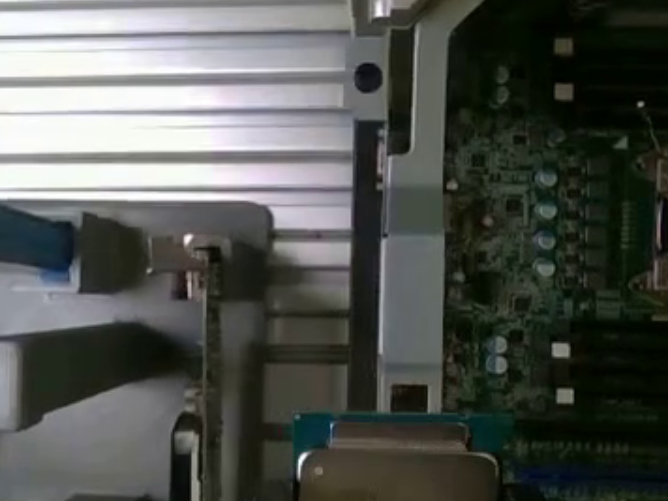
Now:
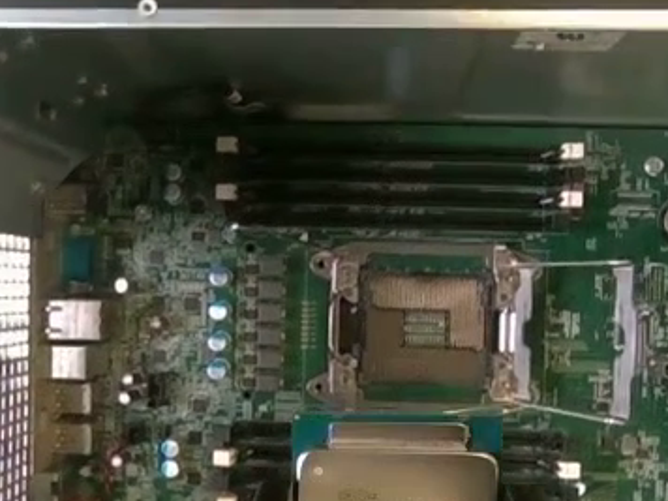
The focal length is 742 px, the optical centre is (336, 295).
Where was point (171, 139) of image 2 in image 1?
[496, 45]
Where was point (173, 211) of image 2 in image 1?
[495, 115]
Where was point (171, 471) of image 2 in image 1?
[500, 367]
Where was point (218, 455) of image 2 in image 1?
[558, 347]
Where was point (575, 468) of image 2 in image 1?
out of view
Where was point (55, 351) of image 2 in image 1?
hidden
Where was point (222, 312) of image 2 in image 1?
[553, 210]
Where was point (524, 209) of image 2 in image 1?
out of view
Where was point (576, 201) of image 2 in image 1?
out of view
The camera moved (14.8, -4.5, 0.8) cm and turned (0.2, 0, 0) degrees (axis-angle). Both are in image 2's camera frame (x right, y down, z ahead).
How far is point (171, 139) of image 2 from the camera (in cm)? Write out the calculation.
In image 1: (496, 45)
Lens distortion: small
With the camera's turn undone = (496, 45) rotated by (-0.2, 0, 0) degrees = (496, 48)
Parallax in x = 496 - 171 = 325 px
Pixels from centre = 496 - 336 = 160 px
Depth = (focal length * move right - pixels from centre * move ahead) / parallax = (742 * 14.8 - 160 * 0.8) / 325 = (10981.6 - 128) / 325 = 10853.6 / 325 = 33.4 cm
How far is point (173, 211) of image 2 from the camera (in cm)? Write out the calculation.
In image 1: (495, 115)
Lens distortion: small
With the camera's turn undone = (495, 115) rotated by (-0.2, 0, 0) degrees = (495, 118)
Parallax in x = 495 - 173 = 322 px
Pixels from centre = 495 - 336 = 159 px
Depth = (focal length * move right - pixels from centre * move ahead) / parallax = (742 * 14.8 - 159 * 0.8) / 322 = (10981.6 - 127.2) / 322 = 10854.4 / 322 = 33.7 cm
